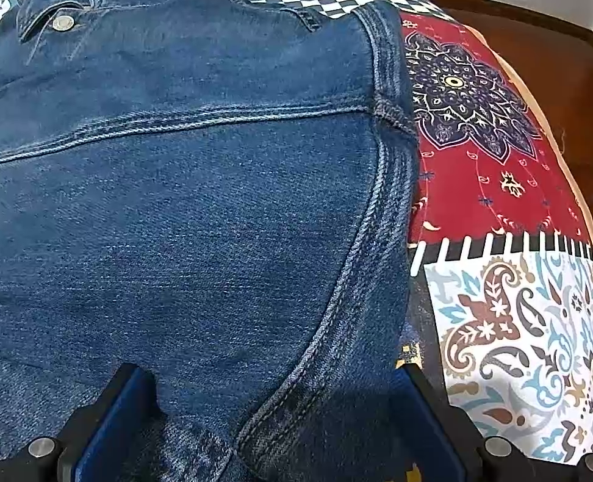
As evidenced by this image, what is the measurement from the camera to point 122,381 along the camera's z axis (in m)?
0.087

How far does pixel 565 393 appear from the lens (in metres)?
0.107

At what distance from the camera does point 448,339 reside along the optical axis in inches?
4.57

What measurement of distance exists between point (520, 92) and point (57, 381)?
30.3 cm

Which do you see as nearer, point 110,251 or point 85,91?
point 110,251

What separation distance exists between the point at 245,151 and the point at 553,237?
0.463 ft

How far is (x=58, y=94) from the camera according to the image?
17.4 cm

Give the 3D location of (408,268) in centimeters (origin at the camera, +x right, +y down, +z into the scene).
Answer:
(3.9, 0.9, 12.7)

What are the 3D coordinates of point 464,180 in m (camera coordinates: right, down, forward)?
(0.072, -0.027, 0.149)

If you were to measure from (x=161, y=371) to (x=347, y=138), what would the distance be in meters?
0.111

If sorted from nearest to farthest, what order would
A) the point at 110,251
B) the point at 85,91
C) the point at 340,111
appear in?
the point at 110,251, the point at 340,111, the point at 85,91

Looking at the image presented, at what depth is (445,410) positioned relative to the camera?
0.273 feet

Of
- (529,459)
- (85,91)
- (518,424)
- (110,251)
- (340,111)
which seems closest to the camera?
(529,459)

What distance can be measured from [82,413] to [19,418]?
0.147 feet

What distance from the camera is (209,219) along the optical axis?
0.431 feet

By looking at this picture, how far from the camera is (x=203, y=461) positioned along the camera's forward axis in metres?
0.092

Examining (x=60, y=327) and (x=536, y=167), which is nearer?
(x=60, y=327)

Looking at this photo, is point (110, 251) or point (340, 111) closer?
point (110, 251)

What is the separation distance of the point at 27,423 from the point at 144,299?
61 mm

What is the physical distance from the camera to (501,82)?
206 mm

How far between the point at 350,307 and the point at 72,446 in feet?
0.292

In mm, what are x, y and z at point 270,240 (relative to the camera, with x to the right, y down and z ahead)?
(-9, 0, 128)

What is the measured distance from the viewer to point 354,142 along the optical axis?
0.481ft
